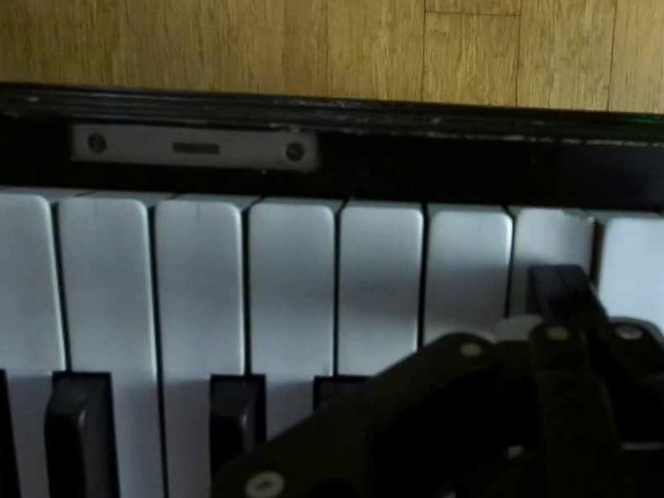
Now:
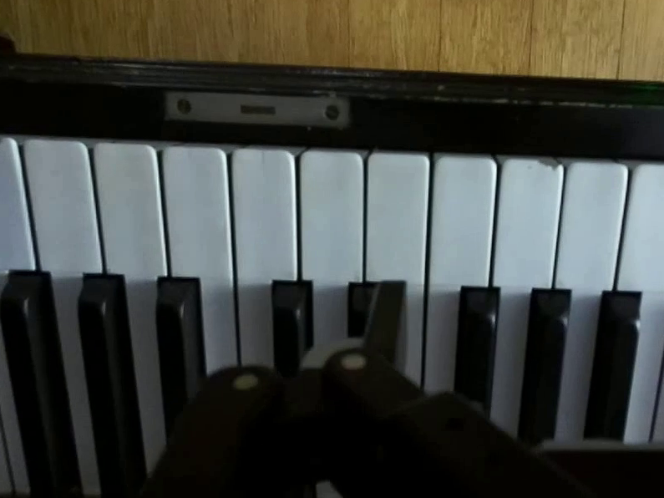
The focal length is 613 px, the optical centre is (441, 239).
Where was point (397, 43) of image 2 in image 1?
[378, 78]
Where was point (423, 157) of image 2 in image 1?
[414, 210]
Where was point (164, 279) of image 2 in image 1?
[62, 374]
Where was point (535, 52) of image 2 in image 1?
[522, 88]
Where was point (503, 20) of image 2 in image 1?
[488, 55]
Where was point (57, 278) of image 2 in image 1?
out of view
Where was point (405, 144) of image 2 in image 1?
[390, 193]
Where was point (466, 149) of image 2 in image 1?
[469, 200]
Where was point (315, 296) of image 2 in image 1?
[268, 395]
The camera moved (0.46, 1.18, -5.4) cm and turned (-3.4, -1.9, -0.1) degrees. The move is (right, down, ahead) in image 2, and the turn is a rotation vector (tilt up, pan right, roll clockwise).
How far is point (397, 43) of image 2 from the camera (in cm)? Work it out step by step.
In image 1: (378, 78)
Lens distortion: small
Without the rotation = (378, 78) rotated by (3.4, 1.9, 0.1) degrees = (398, 39)
Parallax in y = 39 − 43 = -4 px, too small to triangulate
Estimated depth ≈ 90.8 cm
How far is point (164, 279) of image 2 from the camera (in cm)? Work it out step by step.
In image 1: (62, 374)
Lens distortion: small
Without the rotation = (62, 374) rotated by (3.4, 1.9, 0.1) degrees = (93, 333)
Parallax in x = 93 − 164 = -71 px
Pixels from centre = 93 − 441 = -348 px
Depth = (focal length × move right − pixels from centre × move ahead) / parallax = (613 × 0.46 − (-348) × (-5.4)) / (-71) = (281.98 − 1879.2) / (-71) = -1597.22 / (-71) = 22.5 cm
